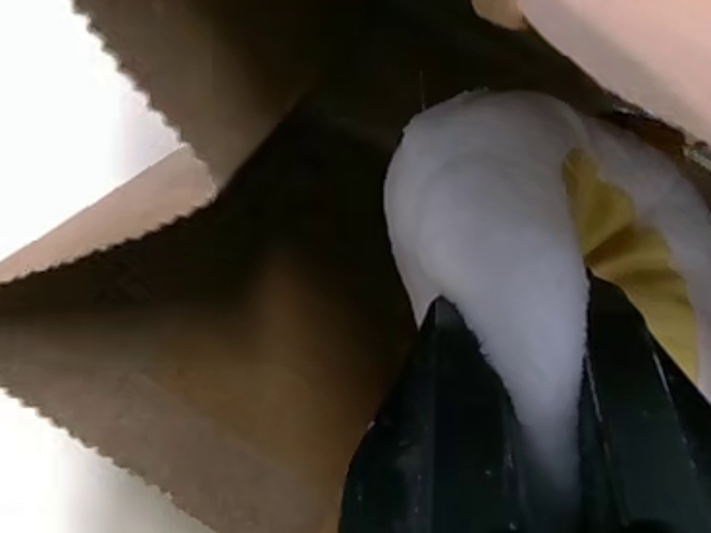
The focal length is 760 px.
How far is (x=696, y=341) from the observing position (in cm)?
10.2

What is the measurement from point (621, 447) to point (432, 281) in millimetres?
26

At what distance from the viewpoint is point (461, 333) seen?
0.231 ft

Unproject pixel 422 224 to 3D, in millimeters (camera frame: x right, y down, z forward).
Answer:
(7, -5, 83)

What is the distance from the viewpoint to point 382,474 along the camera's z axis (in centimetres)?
6.3

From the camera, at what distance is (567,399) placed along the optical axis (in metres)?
0.066

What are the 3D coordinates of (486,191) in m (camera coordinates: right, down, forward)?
(0.014, -0.008, 0.080)

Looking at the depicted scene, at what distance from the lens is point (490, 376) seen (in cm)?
6.7

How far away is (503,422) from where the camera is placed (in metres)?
0.064

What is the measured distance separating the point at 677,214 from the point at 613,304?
40mm

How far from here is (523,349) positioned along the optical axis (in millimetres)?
68

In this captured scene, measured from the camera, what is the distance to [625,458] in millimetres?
60

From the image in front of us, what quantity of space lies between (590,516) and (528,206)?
32 millimetres

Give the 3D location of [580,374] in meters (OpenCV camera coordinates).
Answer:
(0.020, 0.010, 0.067)

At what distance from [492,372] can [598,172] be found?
44mm

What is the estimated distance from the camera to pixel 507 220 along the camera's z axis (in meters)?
0.076
